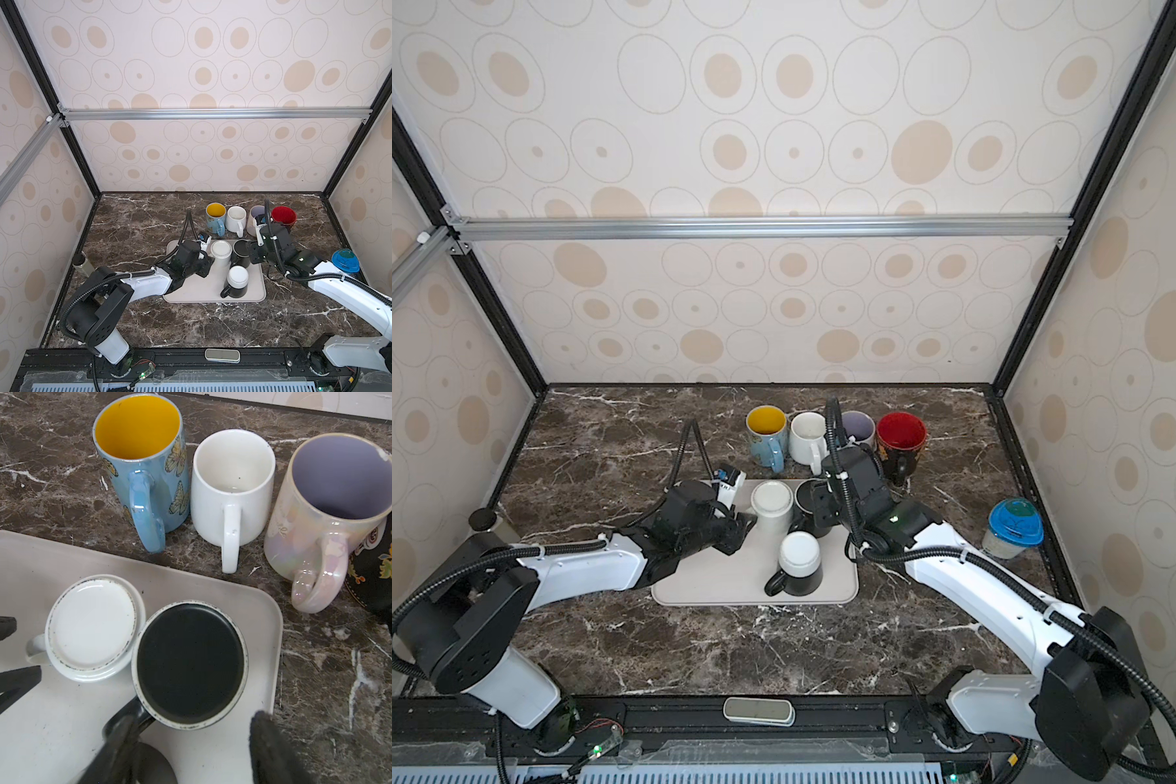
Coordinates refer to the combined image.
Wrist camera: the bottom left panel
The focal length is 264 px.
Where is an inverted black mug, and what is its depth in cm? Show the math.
Pixel: (189, 663)
Edges: (131, 661), (236, 701)
Apparent size = √((236 − 131)² + (701 − 661)²) = 112 px
Real size ≈ 7.3 cm
Depth = focal length × real size / apparent size = 264 × 7.3 / 112 = 17.2 cm
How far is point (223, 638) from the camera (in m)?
0.181
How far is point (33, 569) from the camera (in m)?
0.319
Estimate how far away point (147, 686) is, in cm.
17.3
